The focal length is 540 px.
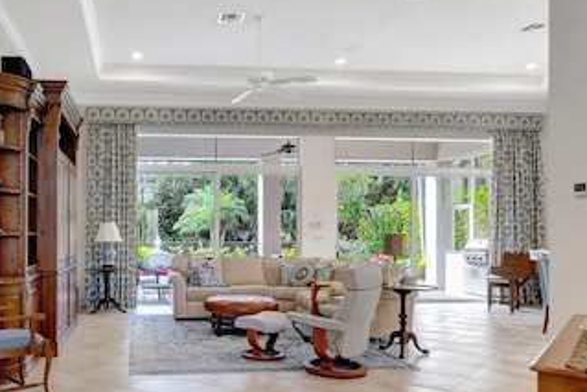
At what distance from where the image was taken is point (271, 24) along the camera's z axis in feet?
20.7

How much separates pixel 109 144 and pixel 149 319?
2.72 metres

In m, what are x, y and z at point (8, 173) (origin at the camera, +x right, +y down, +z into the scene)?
(-2.33, -0.19, 4.09)

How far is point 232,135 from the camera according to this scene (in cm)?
872

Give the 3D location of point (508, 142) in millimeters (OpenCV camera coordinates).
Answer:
(3376, -845, 9778)

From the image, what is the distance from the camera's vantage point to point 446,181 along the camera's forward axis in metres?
10.8

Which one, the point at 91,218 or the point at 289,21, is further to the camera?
the point at 91,218

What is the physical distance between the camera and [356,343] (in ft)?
15.1

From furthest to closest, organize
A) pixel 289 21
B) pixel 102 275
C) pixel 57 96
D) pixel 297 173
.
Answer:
1. pixel 297 173
2. pixel 102 275
3. pixel 289 21
4. pixel 57 96

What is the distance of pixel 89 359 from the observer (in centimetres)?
472

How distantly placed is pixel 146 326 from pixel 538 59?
6388 millimetres

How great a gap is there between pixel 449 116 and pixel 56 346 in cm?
703

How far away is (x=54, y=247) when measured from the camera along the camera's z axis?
5.08 m

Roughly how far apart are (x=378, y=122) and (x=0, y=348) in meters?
6.97

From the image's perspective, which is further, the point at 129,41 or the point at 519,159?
the point at 519,159

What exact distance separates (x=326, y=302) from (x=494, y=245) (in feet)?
13.8

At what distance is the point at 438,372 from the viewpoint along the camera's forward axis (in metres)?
4.96

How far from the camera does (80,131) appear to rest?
24.9ft

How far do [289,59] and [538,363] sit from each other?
6.40m

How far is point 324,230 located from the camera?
9.05m

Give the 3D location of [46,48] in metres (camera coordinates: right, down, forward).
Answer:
(-2.82, -1.69, 5.85)

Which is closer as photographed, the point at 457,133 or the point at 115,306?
the point at 115,306

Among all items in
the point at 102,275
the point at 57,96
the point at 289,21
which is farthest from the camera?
the point at 102,275
